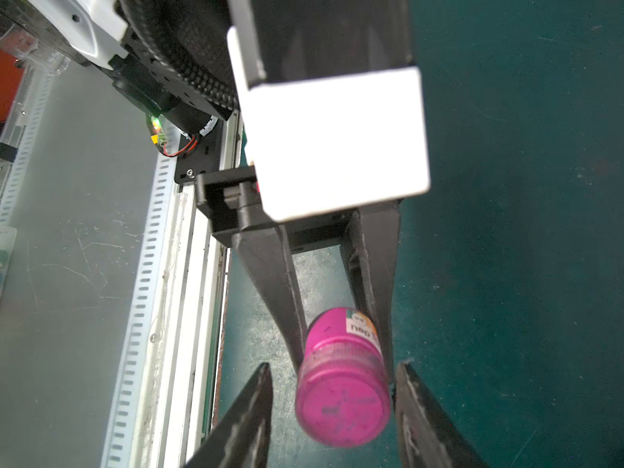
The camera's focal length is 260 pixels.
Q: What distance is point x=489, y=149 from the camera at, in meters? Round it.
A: 0.29
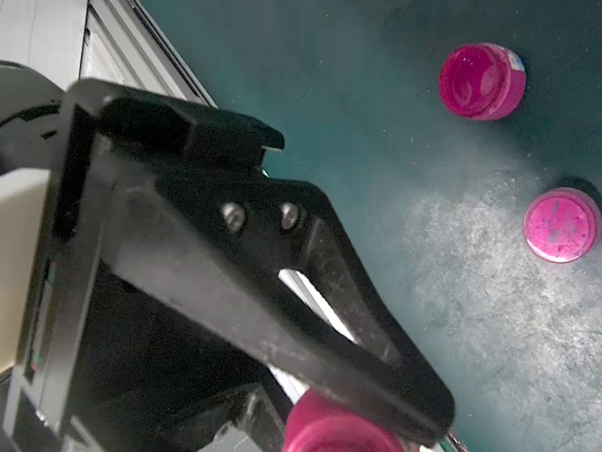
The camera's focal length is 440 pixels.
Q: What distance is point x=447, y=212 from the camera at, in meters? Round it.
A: 0.26
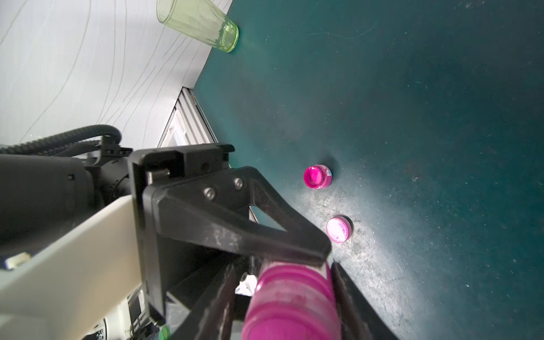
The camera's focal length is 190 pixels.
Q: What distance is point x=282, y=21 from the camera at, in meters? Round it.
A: 0.35
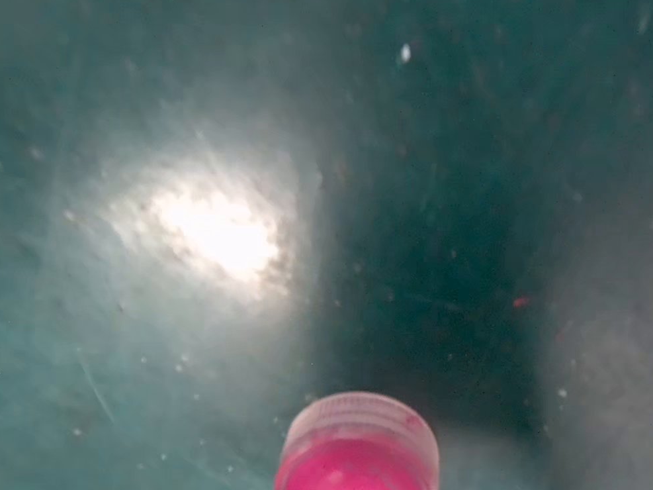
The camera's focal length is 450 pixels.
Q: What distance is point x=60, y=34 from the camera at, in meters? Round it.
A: 0.08
